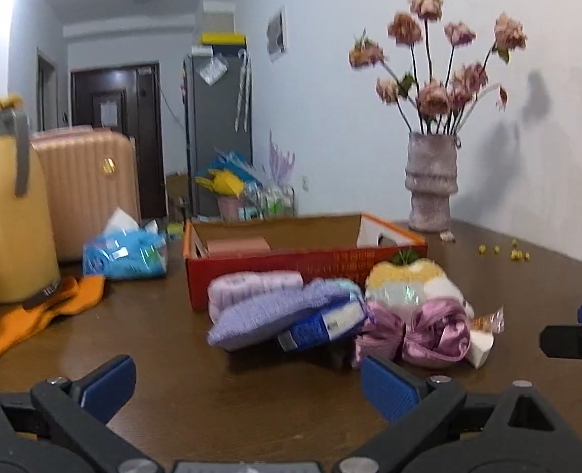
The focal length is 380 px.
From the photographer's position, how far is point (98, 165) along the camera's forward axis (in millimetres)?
612

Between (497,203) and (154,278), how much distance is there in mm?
886

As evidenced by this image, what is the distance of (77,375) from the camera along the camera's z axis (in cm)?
30.5

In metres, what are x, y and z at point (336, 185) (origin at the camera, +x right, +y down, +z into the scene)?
(0.231, -0.257, 1.892)

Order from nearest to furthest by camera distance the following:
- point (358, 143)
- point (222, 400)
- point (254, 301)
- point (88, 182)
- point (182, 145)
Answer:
1. point (222, 400)
2. point (254, 301)
3. point (88, 182)
4. point (358, 143)
5. point (182, 145)

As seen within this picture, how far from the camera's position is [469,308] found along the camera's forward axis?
0.39 metres

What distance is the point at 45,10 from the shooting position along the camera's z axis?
2775 mm

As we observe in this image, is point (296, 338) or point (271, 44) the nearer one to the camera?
point (296, 338)

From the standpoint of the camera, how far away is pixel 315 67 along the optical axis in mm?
1942

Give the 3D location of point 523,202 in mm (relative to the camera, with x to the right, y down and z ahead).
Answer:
(606, -97, 847)

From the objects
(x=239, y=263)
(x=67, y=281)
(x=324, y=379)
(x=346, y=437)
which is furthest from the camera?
(x=67, y=281)

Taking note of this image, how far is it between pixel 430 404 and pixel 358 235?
0.66 metres

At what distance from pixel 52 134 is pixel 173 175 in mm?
4123

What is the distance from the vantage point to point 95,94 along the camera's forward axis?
13.773 ft

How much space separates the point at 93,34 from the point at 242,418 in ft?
16.79

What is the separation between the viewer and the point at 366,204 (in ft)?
5.36

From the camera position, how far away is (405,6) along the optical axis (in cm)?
114.7

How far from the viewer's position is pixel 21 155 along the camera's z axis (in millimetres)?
411

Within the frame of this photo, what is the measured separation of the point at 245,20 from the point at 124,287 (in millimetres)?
3365

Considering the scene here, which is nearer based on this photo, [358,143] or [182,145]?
[358,143]

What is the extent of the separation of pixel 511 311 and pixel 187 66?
3239 millimetres

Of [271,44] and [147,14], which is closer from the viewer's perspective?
[271,44]

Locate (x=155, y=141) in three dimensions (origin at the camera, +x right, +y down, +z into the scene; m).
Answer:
(-1.736, -1.268, 4.623)
